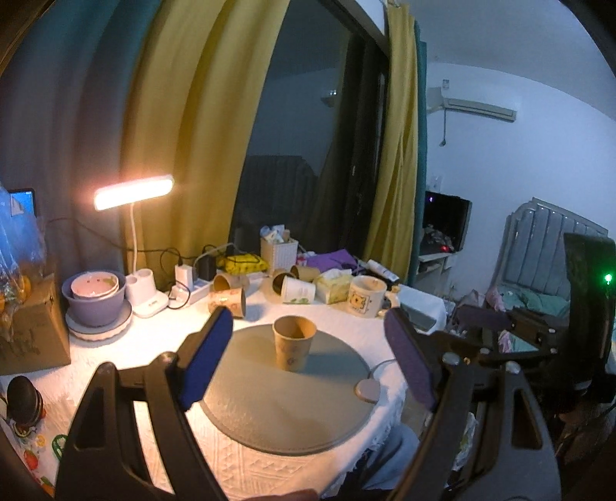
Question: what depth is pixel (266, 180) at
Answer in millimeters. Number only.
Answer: 974

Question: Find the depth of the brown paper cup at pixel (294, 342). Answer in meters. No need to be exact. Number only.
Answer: 0.35

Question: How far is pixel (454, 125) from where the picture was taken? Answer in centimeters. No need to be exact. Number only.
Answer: 178

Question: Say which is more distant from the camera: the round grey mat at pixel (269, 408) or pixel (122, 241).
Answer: pixel (122, 241)

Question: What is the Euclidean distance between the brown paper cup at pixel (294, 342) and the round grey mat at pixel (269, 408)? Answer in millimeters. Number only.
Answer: 114

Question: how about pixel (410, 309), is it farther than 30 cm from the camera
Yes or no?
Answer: yes

